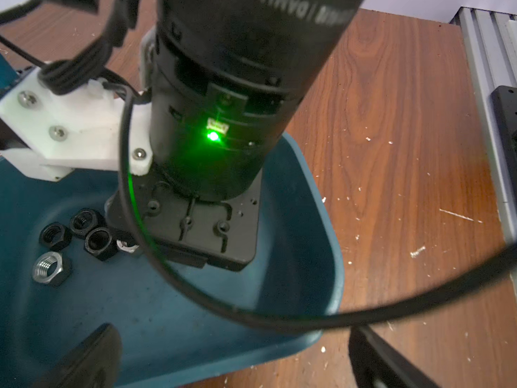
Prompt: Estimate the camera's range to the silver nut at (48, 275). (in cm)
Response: 19.7 cm

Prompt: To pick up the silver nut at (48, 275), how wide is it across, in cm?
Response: 3.0 cm

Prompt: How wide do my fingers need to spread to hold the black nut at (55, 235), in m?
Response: 0.026 m

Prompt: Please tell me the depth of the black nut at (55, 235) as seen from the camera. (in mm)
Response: 211 mm

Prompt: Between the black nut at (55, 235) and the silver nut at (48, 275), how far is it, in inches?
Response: 1.3 in

